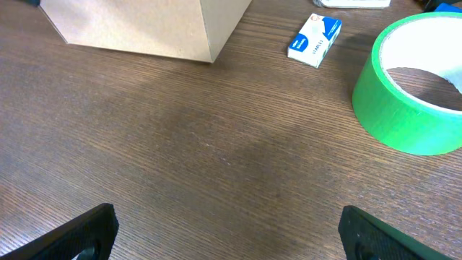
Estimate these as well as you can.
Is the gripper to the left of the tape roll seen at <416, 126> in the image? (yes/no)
Yes
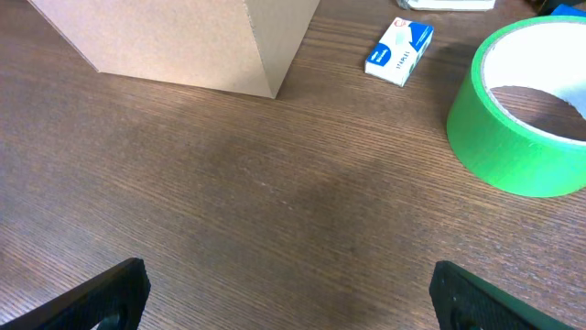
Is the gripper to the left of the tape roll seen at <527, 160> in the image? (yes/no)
Yes
